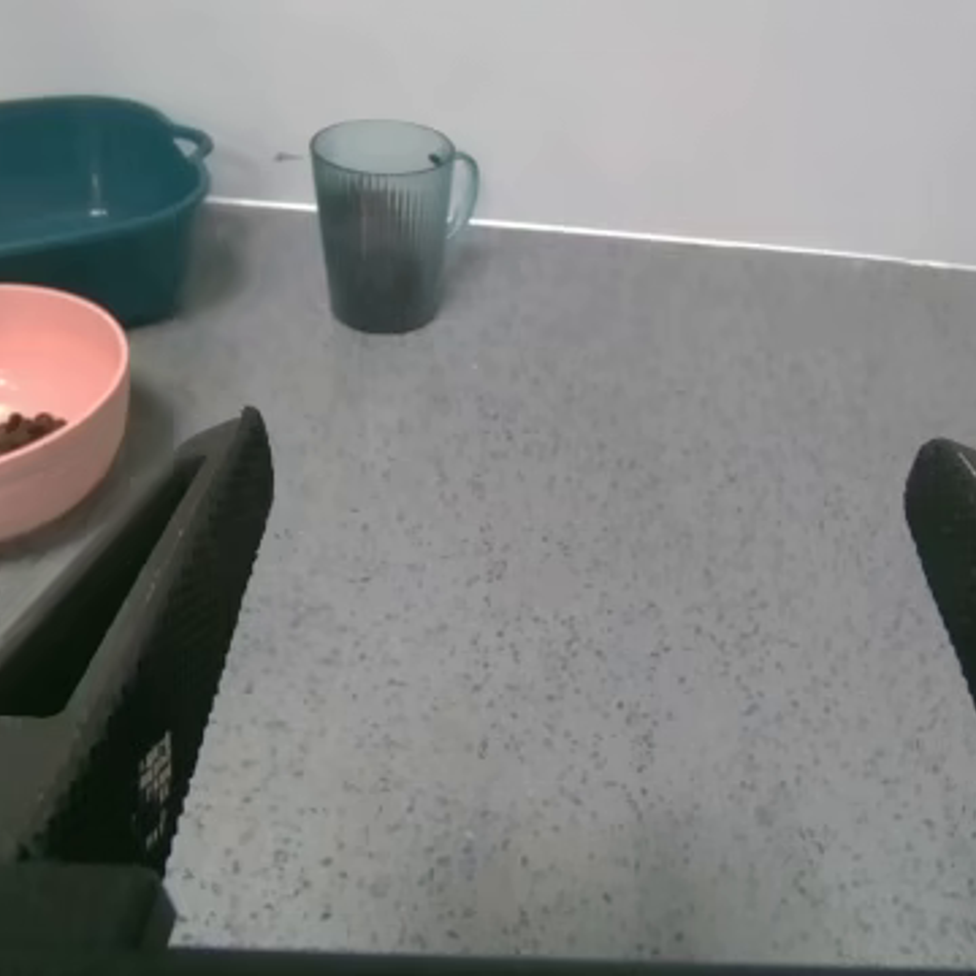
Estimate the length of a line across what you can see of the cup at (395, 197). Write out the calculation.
True span ≈ 13.1 cm
Endpoints: (395, 123), (395, 332)
Span in pixels = 332 − 123 = 209 px
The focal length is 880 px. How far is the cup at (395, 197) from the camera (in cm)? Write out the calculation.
Distance = focal length × true span / span in pixels = 880 × 13.1 / 209 = 55.2 cm
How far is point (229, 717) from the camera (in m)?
0.344
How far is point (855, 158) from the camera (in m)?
0.653
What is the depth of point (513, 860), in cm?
30.9
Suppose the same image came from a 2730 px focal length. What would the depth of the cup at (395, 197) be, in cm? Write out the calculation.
Distance = focal length × true span / span in pixels = 2730 × 13.1 / 209 = 171.1 cm
